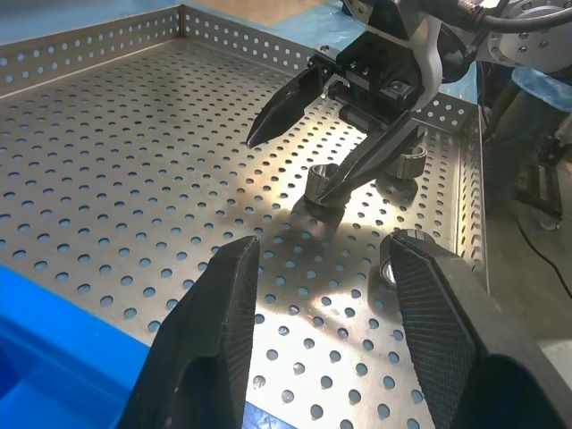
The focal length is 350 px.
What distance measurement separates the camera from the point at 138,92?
35.2cm

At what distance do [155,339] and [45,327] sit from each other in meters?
0.063

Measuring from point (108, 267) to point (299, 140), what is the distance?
0.690 feet

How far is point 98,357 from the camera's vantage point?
0.102 meters

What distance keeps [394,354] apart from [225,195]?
0.157 m

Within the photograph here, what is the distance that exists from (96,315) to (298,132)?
0.811 ft

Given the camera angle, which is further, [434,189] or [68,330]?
[434,189]

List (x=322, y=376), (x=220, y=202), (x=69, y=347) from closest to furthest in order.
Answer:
(x=69, y=347) < (x=322, y=376) < (x=220, y=202)

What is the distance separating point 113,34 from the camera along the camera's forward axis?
39.4 cm

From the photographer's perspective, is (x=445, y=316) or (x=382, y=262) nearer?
(x=445, y=316)

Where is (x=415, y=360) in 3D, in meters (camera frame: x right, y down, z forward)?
(0.032, 0.036, 0.087)

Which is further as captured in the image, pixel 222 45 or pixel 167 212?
pixel 222 45

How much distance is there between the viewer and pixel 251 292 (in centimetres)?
9.1

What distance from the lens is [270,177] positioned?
29.0 centimetres

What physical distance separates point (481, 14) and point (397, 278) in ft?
0.481

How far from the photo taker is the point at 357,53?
0.725 feet

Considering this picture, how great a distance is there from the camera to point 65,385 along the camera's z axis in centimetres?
11.8

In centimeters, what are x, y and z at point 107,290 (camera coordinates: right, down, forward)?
(-9.7, 4.0, 18.9)

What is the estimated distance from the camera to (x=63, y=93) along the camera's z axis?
0.328 m

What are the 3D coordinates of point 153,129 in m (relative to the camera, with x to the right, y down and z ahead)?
(-0.120, -0.080, 0.313)

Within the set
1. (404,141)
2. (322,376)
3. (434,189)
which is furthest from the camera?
(434,189)

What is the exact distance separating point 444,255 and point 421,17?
0.159 meters

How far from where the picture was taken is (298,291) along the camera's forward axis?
0.691ft
